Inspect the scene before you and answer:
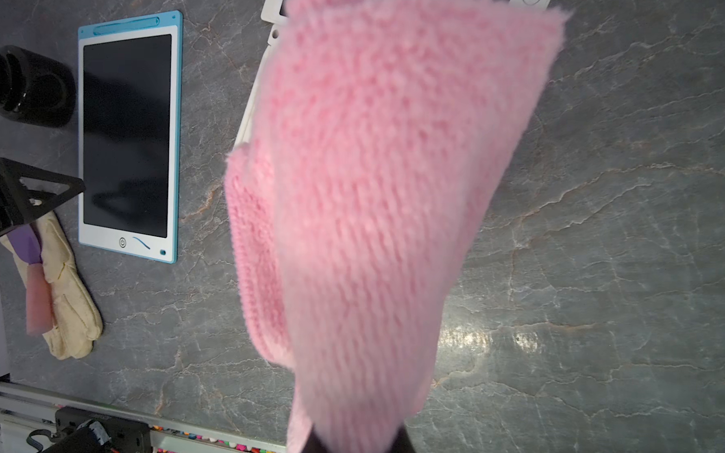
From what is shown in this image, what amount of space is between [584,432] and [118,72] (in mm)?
613

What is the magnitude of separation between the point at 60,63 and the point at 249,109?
32.1 cm

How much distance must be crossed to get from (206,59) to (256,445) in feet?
1.407

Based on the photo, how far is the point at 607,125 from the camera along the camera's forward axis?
0.700 feet

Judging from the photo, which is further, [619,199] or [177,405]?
[177,405]

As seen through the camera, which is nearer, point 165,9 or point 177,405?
point 165,9

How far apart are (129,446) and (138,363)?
11.3cm

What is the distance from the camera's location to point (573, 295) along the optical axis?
0.743ft

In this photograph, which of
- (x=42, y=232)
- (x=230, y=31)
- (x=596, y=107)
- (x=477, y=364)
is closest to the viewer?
(x=596, y=107)

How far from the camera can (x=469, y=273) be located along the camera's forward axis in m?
0.246

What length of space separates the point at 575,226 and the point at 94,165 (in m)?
0.565

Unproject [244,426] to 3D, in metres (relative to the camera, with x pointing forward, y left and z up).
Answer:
(0.326, 0.142, -0.223)

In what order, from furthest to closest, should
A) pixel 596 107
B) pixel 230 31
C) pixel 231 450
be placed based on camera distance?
pixel 231 450 > pixel 230 31 > pixel 596 107

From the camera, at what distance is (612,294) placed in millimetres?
220

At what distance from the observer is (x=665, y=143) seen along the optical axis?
205mm

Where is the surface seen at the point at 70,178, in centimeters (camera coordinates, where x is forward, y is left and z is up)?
(30.9, 34.8, 5.3)

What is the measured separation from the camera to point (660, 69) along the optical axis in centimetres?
20.3

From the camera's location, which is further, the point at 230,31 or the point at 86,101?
the point at 86,101

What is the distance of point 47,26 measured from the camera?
0.372m

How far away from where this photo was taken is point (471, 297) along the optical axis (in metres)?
0.247

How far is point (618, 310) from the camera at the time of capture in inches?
8.65

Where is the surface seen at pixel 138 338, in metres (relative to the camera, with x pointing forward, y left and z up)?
(0.365, 0.309, -0.144)

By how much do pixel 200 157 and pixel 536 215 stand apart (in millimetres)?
350
